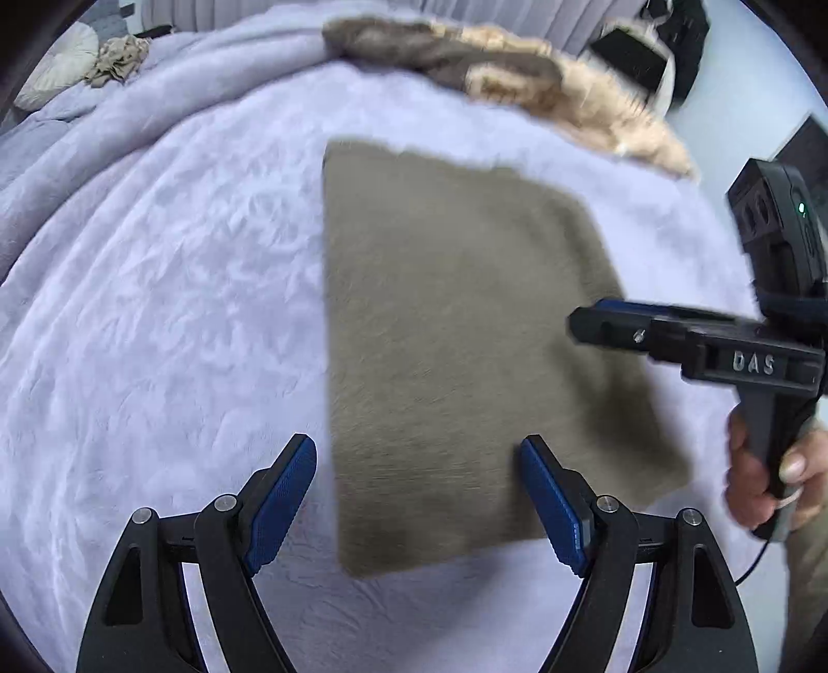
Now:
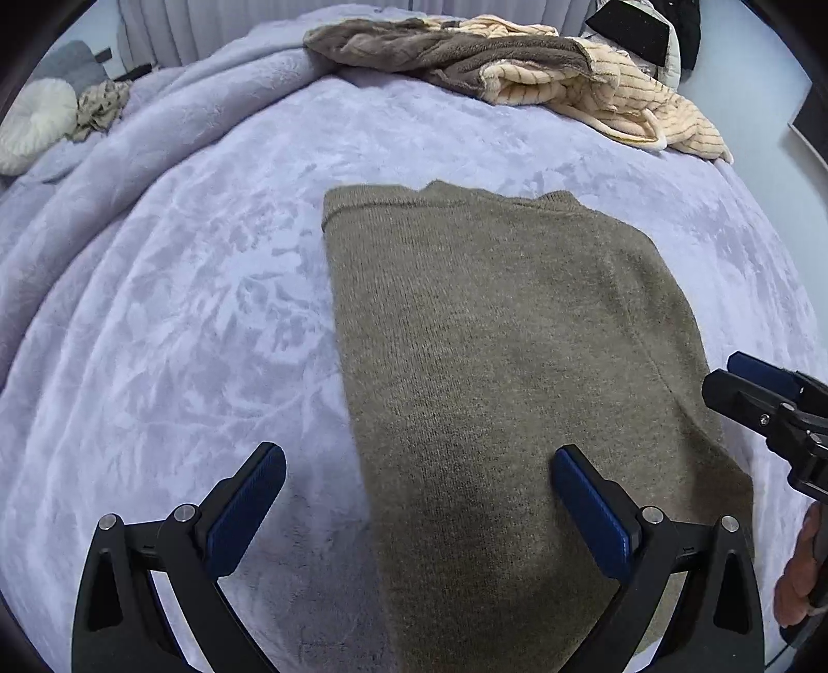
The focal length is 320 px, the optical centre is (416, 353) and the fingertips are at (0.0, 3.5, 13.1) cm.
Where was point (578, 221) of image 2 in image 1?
[517, 183]
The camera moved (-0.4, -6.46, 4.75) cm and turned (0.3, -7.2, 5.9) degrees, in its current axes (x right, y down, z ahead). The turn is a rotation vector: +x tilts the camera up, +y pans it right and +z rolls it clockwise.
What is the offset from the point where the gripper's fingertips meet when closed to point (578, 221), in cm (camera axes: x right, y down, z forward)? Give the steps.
Match in image 1: (517, 183)
Lens distortion: too large to triangulate
Depth ≈ 16.8 cm
Right of the camera ≈ 10.0 cm
Down from the camera ≈ -8.2 cm
Offset = (right, down, depth) - fingertips = (10.0, -8.2, 16.8) - (0.0, 3.5, 13.1) = (10.0, -11.7, 3.7) cm
Between the fingers? no
